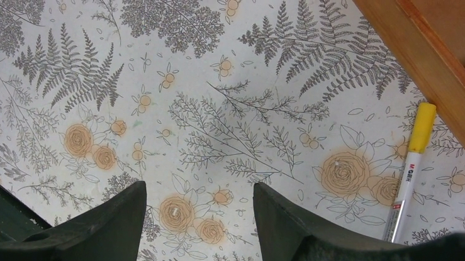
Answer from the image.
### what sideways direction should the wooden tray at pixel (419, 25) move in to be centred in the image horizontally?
left

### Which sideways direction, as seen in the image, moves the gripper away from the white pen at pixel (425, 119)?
left

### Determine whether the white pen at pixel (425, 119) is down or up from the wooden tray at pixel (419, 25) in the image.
down

